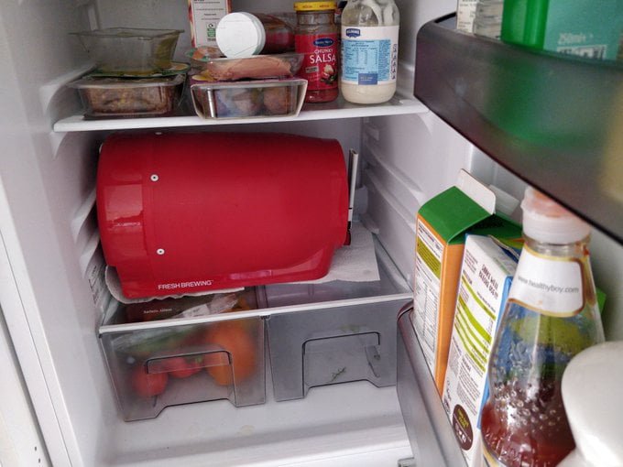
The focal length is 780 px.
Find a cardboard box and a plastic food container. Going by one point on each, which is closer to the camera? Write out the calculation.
Cardboard box: at (447, 261), depth ≈ 71.6 cm
Plastic food container: at (183, 358), depth ≈ 98.5 cm
Depths: 71.6 < 98.5
Closer to the camera: cardboard box
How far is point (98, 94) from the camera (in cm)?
85.3
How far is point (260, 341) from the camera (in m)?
0.99
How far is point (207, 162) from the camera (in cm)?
96.1
